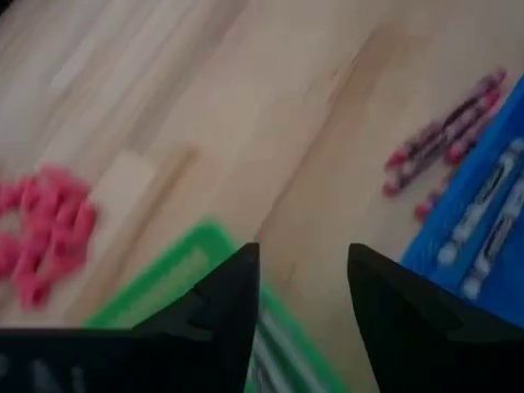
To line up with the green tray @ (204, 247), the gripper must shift left.
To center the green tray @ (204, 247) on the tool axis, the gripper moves 4.5 cm left and 2.6 cm down.
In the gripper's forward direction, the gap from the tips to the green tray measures 5.9 cm.
